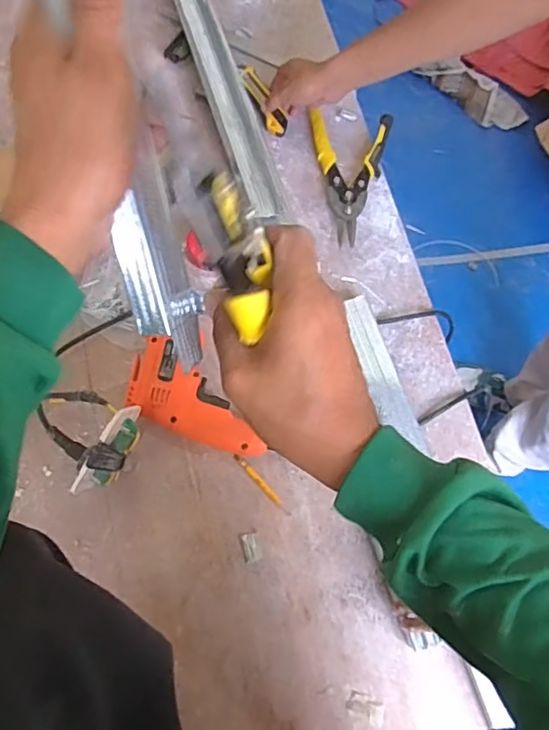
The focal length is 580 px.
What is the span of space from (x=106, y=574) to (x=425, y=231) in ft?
4.378

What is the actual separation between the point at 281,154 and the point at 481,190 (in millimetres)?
991

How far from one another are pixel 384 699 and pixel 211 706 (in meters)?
0.190

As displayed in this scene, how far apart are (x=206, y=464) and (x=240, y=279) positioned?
0.438 metres

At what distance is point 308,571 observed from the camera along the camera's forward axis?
0.675m

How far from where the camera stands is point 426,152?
5.509 ft

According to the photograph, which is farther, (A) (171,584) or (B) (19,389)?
(A) (171,584)

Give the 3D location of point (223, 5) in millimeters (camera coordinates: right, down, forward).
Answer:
(-82, -583, 946)

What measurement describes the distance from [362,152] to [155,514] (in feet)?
1.937

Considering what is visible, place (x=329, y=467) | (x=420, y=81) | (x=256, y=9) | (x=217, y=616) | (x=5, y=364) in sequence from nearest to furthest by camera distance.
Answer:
(x=5, y=364) → (x=329, y=467) → (x=217, y=616) → (x=256, y=9) → (x=420, y=81)

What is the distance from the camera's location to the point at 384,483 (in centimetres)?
31.5

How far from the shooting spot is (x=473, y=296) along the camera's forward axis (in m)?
1.550

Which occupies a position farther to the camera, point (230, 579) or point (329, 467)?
point (230, 579)

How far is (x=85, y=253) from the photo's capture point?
0.302m

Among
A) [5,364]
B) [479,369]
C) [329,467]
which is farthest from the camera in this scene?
[479,369]

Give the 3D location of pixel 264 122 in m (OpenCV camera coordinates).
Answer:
(-0.014, -0.362, 0.867)

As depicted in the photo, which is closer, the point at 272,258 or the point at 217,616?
the point at 272,258

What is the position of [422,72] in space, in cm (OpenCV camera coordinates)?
(45.9, -90.4, 180.2)

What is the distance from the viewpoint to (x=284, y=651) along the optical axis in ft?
2.110

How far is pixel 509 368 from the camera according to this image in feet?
5.093

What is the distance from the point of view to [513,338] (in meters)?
1.546

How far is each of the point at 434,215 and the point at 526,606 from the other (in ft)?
4.981

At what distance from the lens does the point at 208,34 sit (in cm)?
88.1
